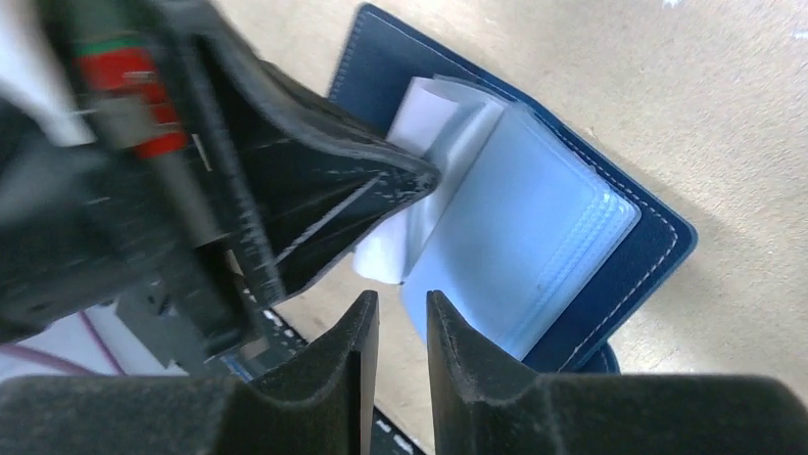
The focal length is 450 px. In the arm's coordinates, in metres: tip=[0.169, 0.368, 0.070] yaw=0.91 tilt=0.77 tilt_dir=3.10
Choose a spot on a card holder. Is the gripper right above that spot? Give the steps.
Card holder: at (390, 55)
Where the gripper would land: (443, 270)
Offset right in the image ≈ -0.031 m
Offset up in the image ≈ 0.082 m
Image right, in the arm's axes = (cos(yaw), sin(yaw)) = (cos(0.91), sin(0.91)) = (0.614, 0.790)
Image up, in the arm's axes = (-sin(yaw), cos(yaw)) = (-0.790, 0.614)
Move = offset right × image right + offset up × image up = -0.031 × (0.614, 0.790) + 0.082 × (-0.790, 0.614) = (-0.084, 0.026) m
Target = tip + move = (0.169, 0.368) + (-0.084, 0.026) = (0.085, 0.394) m
Length of the move = √((-0.084)² + 0.026²) = 0.088 m
Lined up (within 0.02 m)? 0.088 ≥ 0.02, so no
